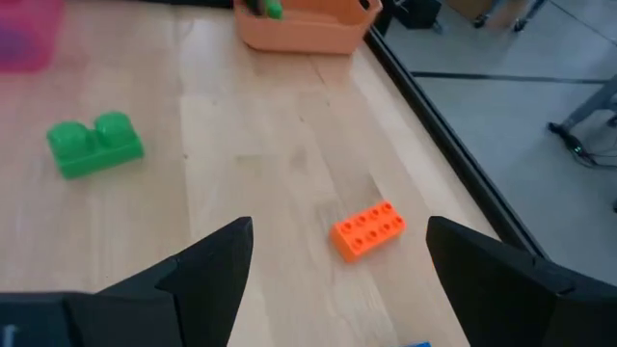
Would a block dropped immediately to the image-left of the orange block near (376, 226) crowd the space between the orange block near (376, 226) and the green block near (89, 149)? yes
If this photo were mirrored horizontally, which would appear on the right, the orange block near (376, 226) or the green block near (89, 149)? the green block
